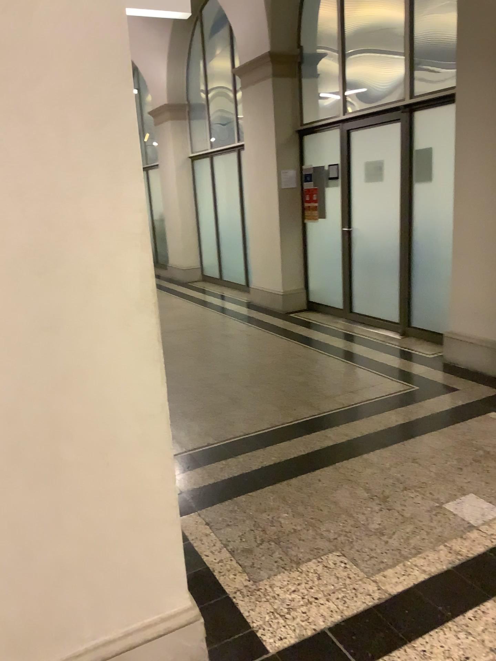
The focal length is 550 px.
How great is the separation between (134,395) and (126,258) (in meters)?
0.38

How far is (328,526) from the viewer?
8.16ft

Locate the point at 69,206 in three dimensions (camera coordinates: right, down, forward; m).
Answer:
(-0.44, -0.29, 1.36)

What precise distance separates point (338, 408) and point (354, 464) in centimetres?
83

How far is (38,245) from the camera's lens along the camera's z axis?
4.39 feet

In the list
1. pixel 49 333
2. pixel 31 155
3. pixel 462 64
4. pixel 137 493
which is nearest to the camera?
pixel 31 155

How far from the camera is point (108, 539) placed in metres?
1.56

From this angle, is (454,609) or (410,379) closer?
(454,609)

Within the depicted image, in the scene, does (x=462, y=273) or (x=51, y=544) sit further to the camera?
(x=462, y=273)

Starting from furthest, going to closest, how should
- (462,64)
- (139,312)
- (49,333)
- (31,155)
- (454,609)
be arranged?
(462,64), (454,609), (139,312), (49,333), (31,155)

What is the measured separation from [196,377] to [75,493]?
3179 millimetres

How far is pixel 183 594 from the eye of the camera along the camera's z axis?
170cm

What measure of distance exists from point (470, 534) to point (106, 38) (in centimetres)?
230

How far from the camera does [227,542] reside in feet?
7.95

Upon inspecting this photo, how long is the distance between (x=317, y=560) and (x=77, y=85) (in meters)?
1.94

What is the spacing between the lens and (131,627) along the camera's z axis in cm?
164

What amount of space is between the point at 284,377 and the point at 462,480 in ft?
6.44

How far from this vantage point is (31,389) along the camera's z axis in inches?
54.6

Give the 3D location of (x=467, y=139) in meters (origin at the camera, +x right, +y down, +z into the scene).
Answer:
(1.66, -1.38, 4.13)

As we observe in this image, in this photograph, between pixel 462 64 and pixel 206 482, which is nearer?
pixel 206 482

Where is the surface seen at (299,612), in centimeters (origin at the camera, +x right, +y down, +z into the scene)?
(19, 105, 199)

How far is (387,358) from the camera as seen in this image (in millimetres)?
4793

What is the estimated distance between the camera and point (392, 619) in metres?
1.92
